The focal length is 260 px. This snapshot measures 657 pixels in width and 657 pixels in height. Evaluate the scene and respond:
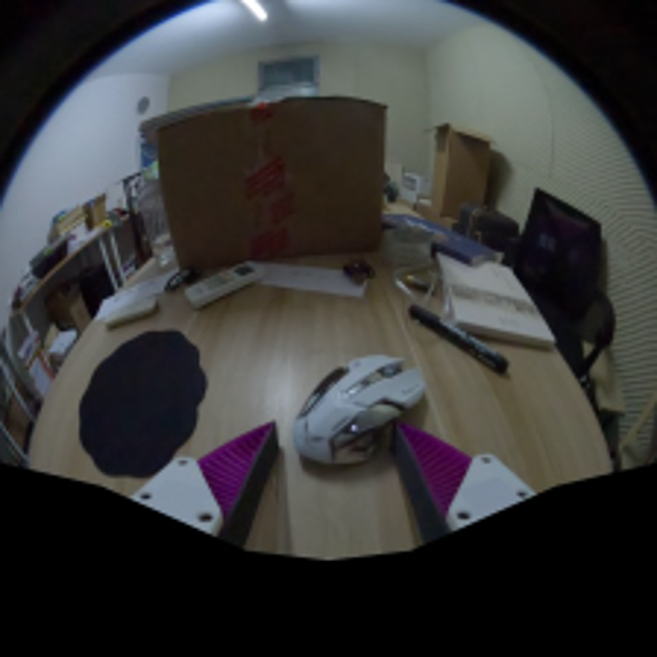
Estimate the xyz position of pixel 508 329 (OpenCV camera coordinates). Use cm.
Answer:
(23.6, 0.3, 27.6)

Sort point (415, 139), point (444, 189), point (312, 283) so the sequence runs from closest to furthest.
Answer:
1. point (312, 283)
2. point (444, 189)
3. point (415, 139)

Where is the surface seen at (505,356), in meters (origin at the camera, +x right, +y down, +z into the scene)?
(0.220, 0.035, 0.262)

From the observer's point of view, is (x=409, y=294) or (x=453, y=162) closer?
(x=409, y=294)

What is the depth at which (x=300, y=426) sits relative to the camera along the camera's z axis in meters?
0.171

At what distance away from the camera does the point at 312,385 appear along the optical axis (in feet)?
0.797

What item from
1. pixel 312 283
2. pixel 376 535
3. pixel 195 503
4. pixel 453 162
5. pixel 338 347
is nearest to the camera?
pixel 195 503

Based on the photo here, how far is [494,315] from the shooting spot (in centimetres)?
30.0

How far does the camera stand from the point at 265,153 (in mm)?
347

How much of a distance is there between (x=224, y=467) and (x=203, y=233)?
43.8 centimetres

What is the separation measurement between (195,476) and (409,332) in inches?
10.77

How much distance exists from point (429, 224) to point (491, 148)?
74.31 inches

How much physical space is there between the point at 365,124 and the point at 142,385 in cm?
51.7

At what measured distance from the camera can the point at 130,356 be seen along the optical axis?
0.269 m

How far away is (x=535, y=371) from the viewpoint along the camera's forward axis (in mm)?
237

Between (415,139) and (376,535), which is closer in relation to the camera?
(376,535)

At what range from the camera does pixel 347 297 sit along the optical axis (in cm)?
36.4

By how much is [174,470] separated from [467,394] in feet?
0.821

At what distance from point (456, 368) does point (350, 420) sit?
15.7 cm

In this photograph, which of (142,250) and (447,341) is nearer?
(447,341)

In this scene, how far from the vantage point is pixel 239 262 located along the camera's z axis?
46.8 centimetres

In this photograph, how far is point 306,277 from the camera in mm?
417

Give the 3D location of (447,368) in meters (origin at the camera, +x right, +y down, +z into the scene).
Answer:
(0.127, 0.043, 0.253)
